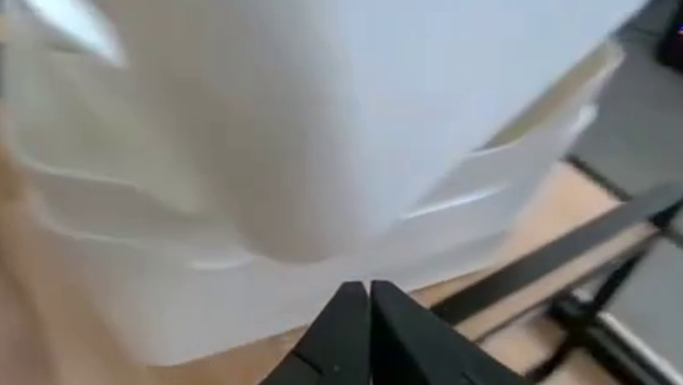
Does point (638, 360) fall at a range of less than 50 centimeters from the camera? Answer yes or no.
Yes.
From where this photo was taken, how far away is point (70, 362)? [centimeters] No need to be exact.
Approximately 35 centimeters.
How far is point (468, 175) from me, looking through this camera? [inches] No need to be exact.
Approximately 7 inches.
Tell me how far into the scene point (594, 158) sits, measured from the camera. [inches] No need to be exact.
Approximately 79 inches.
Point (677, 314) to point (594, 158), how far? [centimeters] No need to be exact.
Approximately 67 centimeters.
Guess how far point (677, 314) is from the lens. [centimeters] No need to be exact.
Approximately 150 centimeters.
